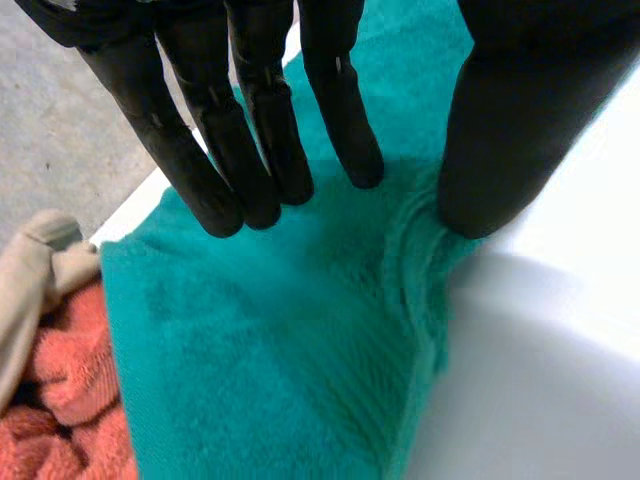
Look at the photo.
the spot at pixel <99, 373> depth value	18.2 centimetres
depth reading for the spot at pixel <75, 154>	52.0 centimetres
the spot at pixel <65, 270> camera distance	22.5 centimetres
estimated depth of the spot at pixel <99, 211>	55.6 centimetres
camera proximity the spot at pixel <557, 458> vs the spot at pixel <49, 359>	The spot at pixel <557, 458>
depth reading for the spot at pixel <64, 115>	50.3 centimetres
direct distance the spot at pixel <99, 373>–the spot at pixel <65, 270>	7.7 centimetres
